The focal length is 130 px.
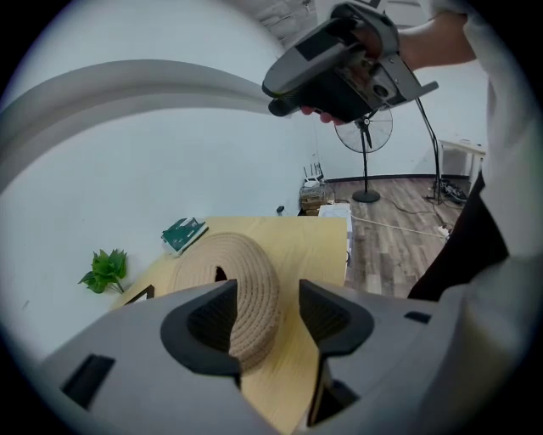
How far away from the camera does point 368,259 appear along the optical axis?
88.5 cm

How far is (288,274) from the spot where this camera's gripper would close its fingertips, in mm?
132

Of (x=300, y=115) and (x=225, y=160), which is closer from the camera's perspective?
(x=225, y=160)

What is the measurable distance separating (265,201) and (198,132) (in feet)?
2.306

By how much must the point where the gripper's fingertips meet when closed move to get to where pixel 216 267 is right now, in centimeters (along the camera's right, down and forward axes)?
(-9.4, 2.5, 7.4)

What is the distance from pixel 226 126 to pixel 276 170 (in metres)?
0.642

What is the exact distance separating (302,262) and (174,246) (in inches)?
15.69

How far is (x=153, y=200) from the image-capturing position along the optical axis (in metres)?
0.413

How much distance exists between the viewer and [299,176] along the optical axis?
1.799 metres

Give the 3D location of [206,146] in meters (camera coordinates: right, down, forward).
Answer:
(-0.365, -0.393, 0.615)

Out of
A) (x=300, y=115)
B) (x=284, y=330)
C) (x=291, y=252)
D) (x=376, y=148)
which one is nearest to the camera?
(x=284, y=330)

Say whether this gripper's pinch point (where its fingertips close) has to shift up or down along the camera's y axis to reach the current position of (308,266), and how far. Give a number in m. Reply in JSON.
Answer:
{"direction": "down", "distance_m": 0.040}

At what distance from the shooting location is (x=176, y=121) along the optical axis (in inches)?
17.88

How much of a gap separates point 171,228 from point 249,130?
92.0 cm

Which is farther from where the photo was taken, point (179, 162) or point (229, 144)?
point (229, 144)

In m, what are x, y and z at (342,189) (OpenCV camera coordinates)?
(1.256, -0.505, 2.102)

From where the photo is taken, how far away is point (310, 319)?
73 millimetres

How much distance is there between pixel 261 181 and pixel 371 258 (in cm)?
112.9

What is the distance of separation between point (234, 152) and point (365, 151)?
1.680 meters

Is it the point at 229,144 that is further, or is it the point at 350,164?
the point at 350,164

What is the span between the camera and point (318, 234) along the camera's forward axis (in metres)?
0.295

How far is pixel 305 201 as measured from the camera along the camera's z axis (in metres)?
1.682

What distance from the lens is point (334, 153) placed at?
2.186 m

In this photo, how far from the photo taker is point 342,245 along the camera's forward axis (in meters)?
0.245

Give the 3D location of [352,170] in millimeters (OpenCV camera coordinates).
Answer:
(1557, -910, 2169)

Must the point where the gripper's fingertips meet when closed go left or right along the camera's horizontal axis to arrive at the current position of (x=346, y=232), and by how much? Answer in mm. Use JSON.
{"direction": "right", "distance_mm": 163}

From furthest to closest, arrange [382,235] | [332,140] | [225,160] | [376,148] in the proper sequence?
[332,140] → [376,148] → [382,235] → [225,160]
